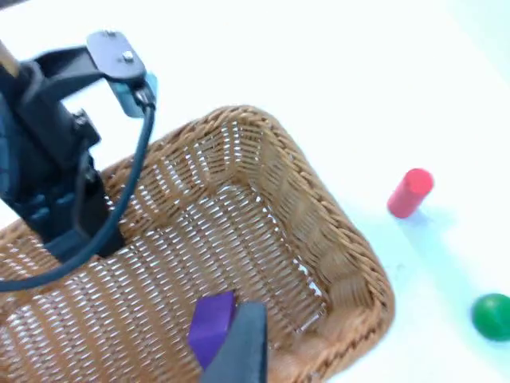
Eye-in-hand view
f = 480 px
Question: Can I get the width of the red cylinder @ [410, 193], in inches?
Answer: The red cylinder @ [410, 193]: about 1.1 inches.

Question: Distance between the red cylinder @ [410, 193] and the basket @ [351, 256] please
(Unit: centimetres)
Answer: ~14.0 centimetres

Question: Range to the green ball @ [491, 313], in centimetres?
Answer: 44.6 centimetres from the camera.

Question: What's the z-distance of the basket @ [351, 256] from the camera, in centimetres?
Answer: I'd estimate 36.2 centimetres.

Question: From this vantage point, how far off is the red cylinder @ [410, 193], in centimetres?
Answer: The camera is 46.7 centimetres from the red cylinder @ [410, 193].

